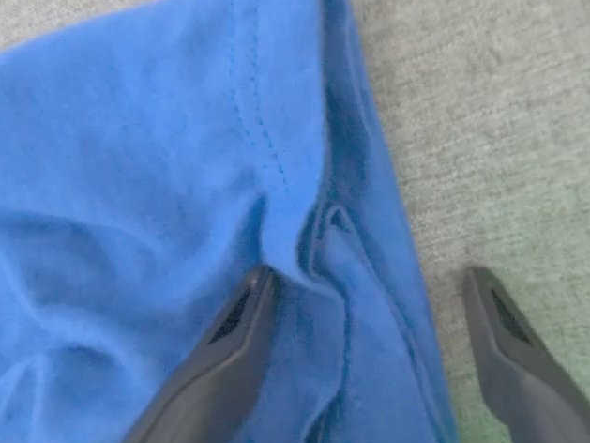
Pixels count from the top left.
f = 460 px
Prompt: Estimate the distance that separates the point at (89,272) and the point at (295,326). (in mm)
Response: 51 mm

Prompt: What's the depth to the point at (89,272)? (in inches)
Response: 4.5 in

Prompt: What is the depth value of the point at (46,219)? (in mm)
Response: 117 mm

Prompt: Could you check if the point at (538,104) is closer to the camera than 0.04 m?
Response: no

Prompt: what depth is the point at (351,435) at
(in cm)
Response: 9.0 cm

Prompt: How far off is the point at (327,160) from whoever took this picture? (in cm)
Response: 8.8 cm

